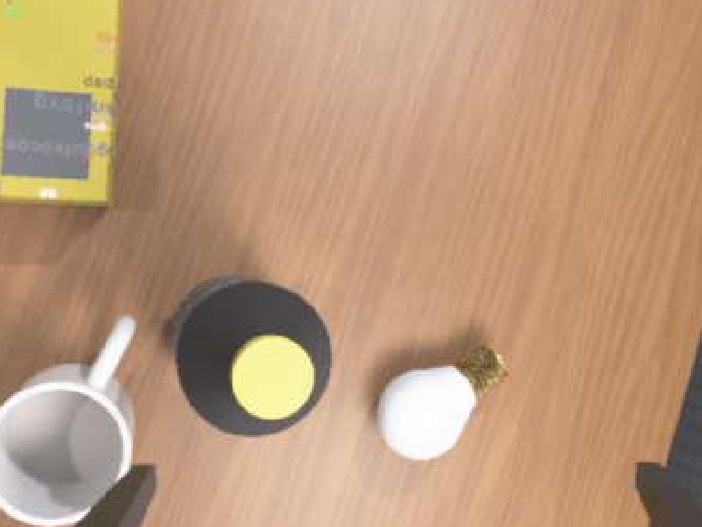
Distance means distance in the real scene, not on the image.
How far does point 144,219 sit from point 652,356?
0.338 meters

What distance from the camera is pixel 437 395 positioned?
1.716 ft

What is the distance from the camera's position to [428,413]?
0.518 meters

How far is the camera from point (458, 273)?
0.574m

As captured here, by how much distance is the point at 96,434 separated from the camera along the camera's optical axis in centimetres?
52.7

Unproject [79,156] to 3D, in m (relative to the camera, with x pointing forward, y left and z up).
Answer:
(0.473, 0.138, 0.055)

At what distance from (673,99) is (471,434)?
0.857ft

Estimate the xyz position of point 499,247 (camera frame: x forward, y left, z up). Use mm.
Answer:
(579, -95, 10)

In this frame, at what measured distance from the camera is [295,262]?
1.813 feet

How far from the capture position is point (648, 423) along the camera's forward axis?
60.2 cm

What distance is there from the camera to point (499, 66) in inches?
22.75

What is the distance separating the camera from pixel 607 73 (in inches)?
23.37

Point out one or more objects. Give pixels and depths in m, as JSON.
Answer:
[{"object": "mug", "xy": [60, 438], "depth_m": 0.523}, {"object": "bottle", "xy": [260, 365], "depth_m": 0.346}, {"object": "bulb", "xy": [435, 402], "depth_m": 0.520}]
